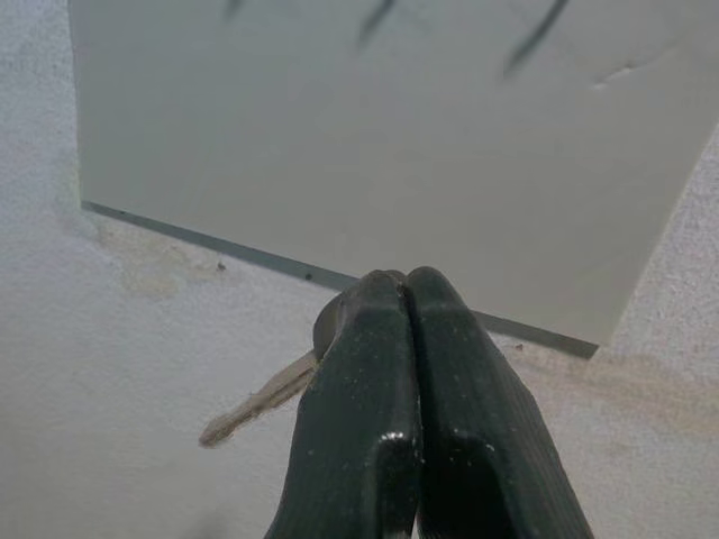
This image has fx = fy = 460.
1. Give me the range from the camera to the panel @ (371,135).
around 20.1 cm
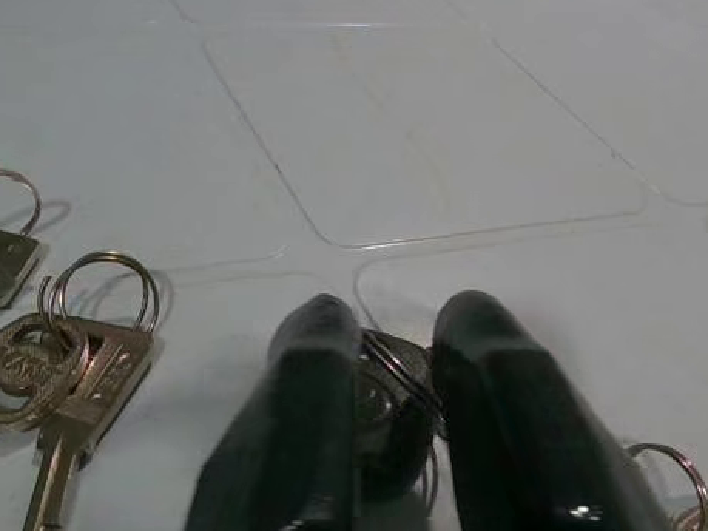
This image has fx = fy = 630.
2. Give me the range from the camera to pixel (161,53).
around 20.1 cm
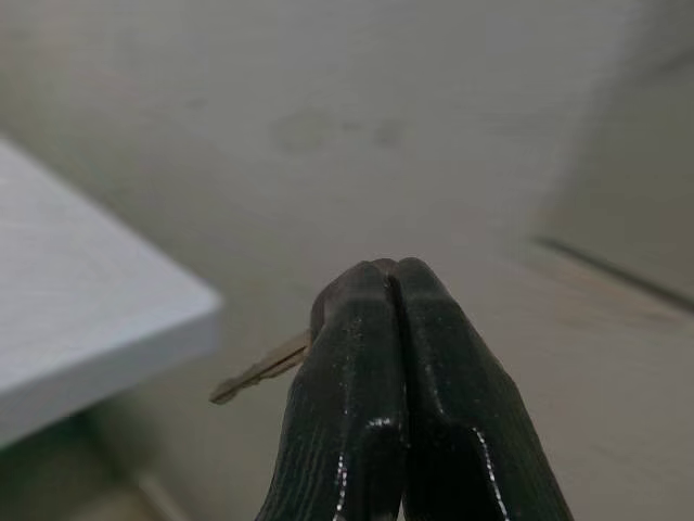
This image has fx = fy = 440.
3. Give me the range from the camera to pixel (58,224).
around 43.2 cm
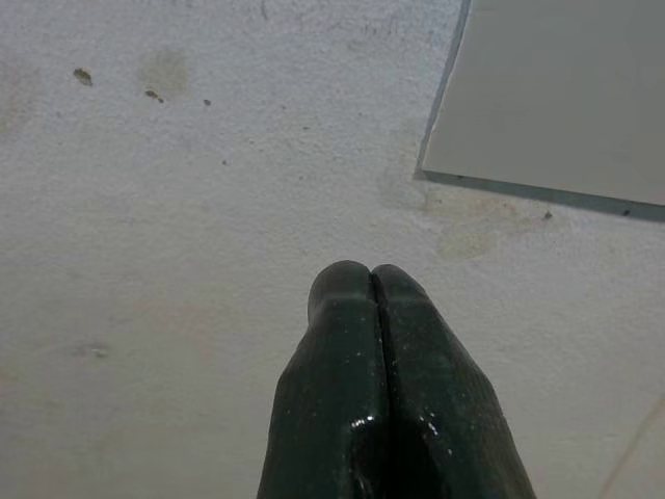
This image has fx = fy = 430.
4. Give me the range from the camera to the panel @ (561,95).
around 22.5 cm
